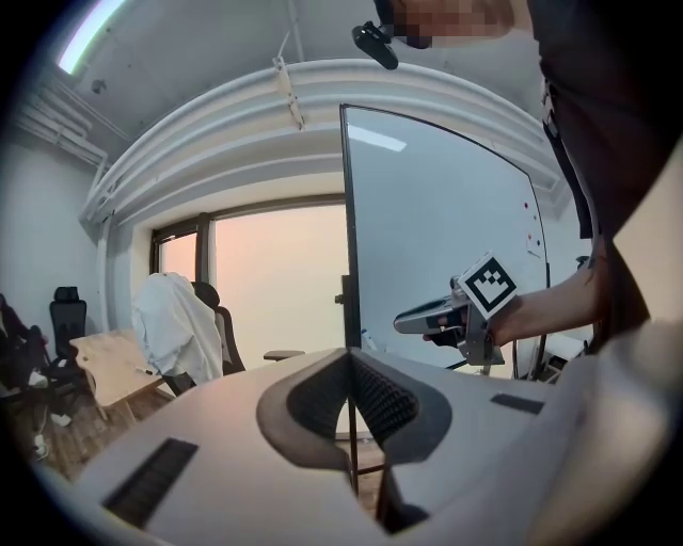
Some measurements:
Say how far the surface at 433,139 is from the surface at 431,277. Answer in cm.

~51.1 cm

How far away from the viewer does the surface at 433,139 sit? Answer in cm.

~44.6 cm

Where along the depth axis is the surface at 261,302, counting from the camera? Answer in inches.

~47.3 in

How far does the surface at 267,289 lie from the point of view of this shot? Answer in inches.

~47.5 in

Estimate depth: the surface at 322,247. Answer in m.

~1.231 m

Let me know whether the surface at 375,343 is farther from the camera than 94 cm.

no

